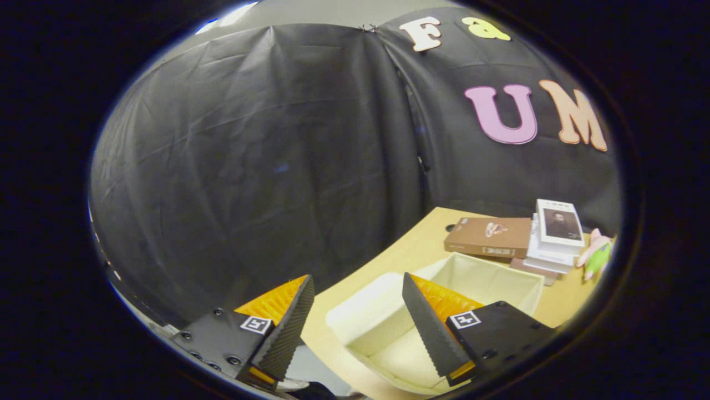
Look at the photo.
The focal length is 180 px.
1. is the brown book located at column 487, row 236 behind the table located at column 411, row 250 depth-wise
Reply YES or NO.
NO.
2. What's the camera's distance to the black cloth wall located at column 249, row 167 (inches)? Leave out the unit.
19.5
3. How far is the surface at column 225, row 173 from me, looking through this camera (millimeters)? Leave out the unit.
449
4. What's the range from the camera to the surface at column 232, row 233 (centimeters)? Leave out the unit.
48.1
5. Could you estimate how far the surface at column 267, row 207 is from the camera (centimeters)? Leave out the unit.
54.7
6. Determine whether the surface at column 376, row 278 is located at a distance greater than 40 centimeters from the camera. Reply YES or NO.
YES.
